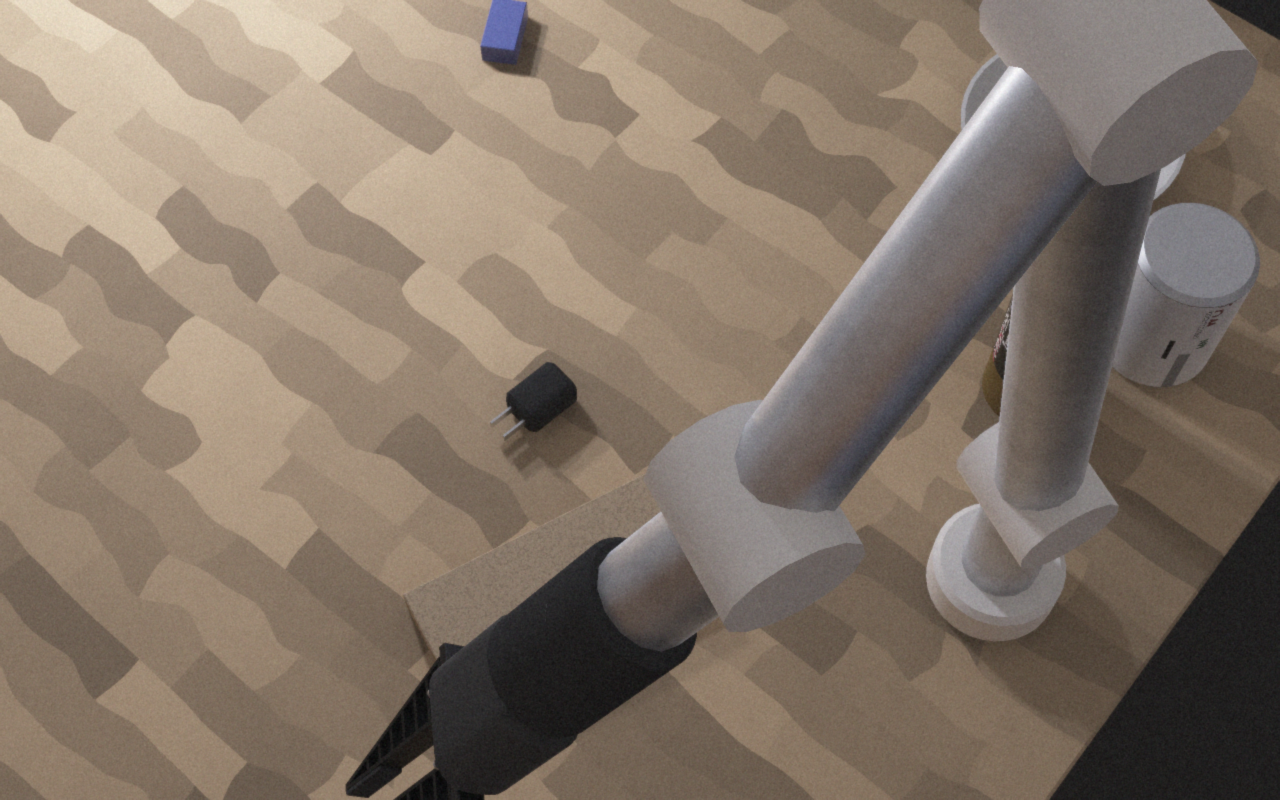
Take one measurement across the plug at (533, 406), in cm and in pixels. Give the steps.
Physical size ≈ 3.1 cm
Opposite edges: (516, 385), (547, 423)
Apparent size = sqrt((547 - 516)^2 + (423 - 385)^2) = 49 px
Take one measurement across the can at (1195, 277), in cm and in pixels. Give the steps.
Physical size ≈ 12.1 cm
Opposite edges: (1168, 386), (1213, 207)
Apparent size = sqrt((1213 - 1168)^2 + (386 - 207)^2) = 185 px
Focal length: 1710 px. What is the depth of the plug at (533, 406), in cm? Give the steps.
Distance from the camera = focal length * physical size / apparent size = 1710 * 3.1 / 49 = 108.2 cm
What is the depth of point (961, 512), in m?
1.033
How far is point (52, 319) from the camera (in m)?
1.135
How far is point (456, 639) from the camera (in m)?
1.007
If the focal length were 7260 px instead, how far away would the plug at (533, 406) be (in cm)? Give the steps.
Distance from the camera = focal length * physical size / apparent size = 7260 * 3.1 / 49 = 459.3 cm
